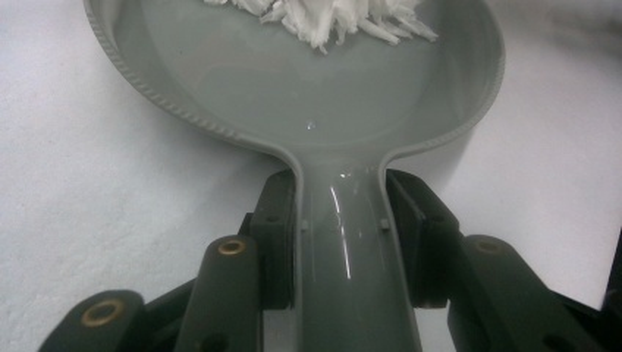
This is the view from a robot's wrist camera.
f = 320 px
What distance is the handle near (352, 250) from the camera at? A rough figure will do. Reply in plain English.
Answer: The camera sees the handle near (352, 250) at a depth of 3 inches.
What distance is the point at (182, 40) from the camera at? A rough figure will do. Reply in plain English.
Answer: The camera sees the point at (182, 40) at a depth of 6 inches.
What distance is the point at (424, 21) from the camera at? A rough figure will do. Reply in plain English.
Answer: The camera sees the point at (424, 21) at a depth of 7 inches.
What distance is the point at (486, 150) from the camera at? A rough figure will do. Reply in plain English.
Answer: The camera sees the point at (486, 150) at a depth of 6 inches.
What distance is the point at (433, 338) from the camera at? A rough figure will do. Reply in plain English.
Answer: The camera sees the point at (433, 338) at a depth of 4 inches.
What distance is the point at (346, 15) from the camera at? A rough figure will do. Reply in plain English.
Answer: The camera sees the point at (346, 15) at a depth of 7 inches.
